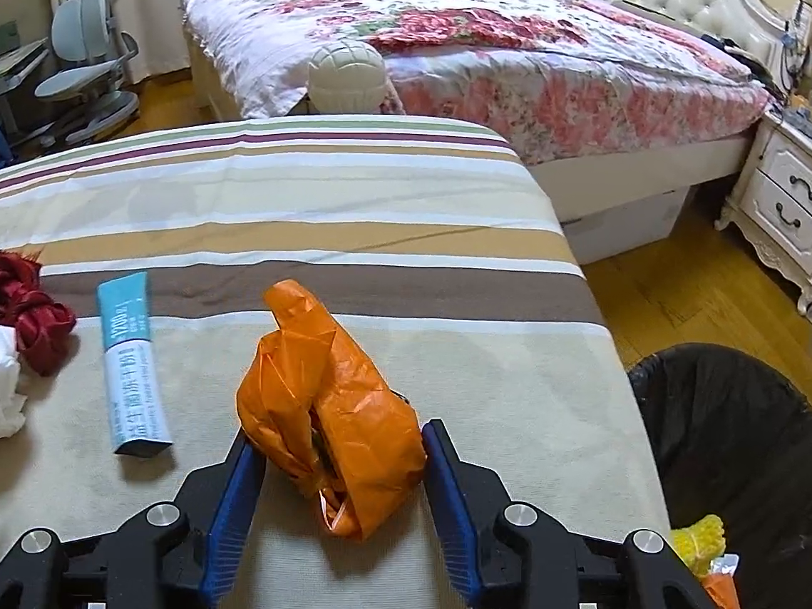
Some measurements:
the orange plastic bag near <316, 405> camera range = 10cm
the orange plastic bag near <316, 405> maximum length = 5cm
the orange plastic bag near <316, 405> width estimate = 3cm
